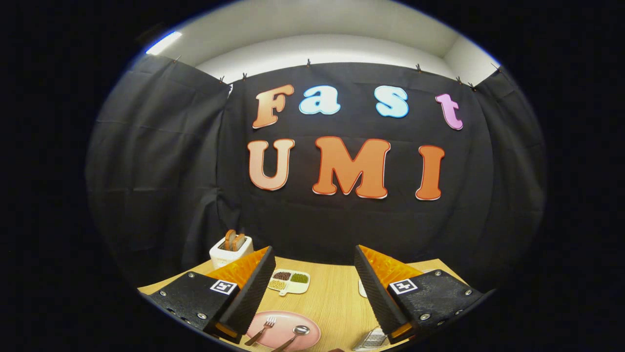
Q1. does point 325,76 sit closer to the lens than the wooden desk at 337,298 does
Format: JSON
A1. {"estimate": false}

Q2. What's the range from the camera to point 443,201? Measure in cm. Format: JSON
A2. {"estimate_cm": 62.6}

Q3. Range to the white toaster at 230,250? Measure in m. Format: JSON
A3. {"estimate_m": 0.451}

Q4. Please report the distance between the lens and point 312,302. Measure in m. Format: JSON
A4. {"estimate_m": 0.385}

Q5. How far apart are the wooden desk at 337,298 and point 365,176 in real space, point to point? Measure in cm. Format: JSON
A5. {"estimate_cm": 60.8}

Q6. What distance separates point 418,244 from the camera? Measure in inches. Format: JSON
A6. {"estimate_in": 26.5}

